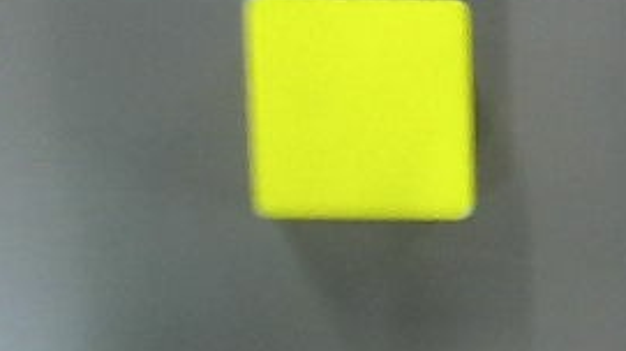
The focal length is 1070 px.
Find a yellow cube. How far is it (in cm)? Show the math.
Pixel: (361, 116)
Edges: (248, 107), (472, 107)
Span in pixels = 472 - 248 = 224 px
True span ≈ 5.2 cm
Depth = focal length × true span / span in pixels = 1070 × 5.2 / 224 = 24.8 cm
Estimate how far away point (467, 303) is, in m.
0.301
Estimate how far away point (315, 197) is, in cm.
24.9
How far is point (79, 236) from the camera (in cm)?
29.0
